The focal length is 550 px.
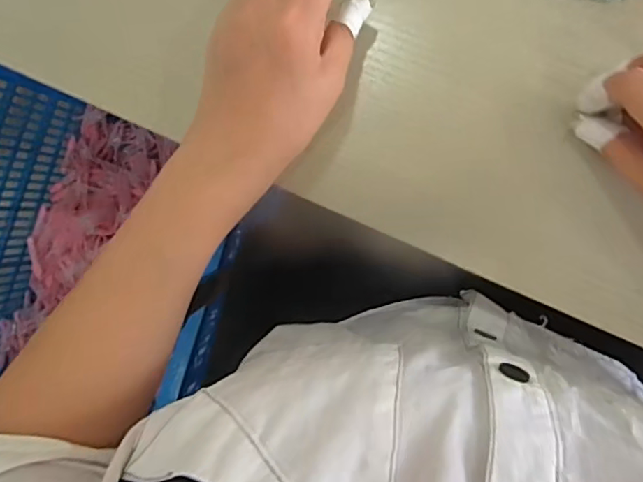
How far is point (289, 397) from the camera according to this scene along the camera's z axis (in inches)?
10.08

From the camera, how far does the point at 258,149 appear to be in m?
0.274

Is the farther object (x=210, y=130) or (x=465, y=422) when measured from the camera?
(x=210, y=130)

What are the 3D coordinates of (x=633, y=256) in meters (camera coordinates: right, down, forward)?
(0.175, 0.006, 0.320)

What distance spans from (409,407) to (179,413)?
0.105 m

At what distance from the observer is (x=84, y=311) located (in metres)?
0.313

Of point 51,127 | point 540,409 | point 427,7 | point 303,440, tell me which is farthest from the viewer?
point 51,127

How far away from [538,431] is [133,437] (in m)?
0.181

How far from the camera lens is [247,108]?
0.264m

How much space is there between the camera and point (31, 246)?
1046 mm

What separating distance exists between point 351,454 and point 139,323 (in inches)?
5.59

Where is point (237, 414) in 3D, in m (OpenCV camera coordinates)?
(-0.036, 0.070, 0.251)

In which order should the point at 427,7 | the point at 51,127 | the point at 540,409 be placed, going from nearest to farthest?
the point at 540,409, the point at 427,7, the point at 51,127

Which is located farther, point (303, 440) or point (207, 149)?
point (207, 149)

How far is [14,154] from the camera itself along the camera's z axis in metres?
0.935

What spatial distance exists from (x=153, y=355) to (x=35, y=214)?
2.783ft

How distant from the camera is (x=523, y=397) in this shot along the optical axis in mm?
267

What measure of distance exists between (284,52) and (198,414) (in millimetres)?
167

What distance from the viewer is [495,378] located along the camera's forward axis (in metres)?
0.276

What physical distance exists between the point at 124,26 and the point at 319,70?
0.271 m

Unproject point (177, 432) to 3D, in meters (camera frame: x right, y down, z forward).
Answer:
(-0.063, 0.080, 0.259)

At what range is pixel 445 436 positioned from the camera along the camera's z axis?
0.242 metres

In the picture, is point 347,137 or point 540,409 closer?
point 540,409
